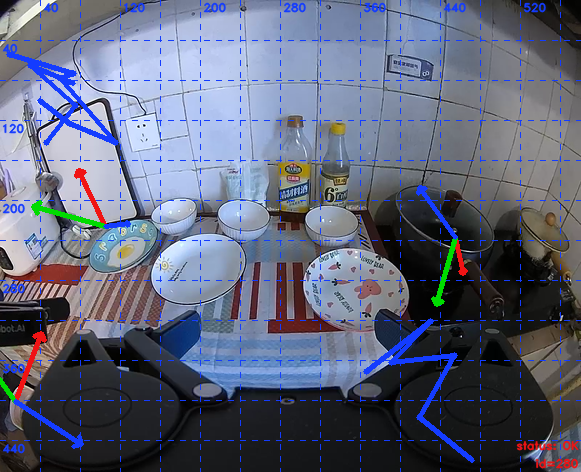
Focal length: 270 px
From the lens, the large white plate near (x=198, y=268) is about 0.560 meters away.
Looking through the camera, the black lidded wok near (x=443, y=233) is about 0.495 meters away.
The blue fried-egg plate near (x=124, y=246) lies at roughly 0.621 meters from the camera.
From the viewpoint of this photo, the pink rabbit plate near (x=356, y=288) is 0.512 meters away.
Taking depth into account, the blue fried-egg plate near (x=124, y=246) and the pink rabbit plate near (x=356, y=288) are 0.580 meters apart.
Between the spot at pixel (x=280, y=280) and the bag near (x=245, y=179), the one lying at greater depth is the bag near (x=245, y=179).
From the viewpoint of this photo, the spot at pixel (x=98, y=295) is 0.505 meters away.
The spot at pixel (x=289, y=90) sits 0.519 meters from the camera.
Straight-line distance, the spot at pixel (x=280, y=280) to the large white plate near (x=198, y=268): 0.179 meters.
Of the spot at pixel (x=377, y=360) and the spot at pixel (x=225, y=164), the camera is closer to the spot at pixel (x=377, y=360).
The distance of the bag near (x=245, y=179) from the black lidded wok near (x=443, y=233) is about 0.476 meters.
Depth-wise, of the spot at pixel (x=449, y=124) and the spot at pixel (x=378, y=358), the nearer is the spot at pixel (x=378, y=358).
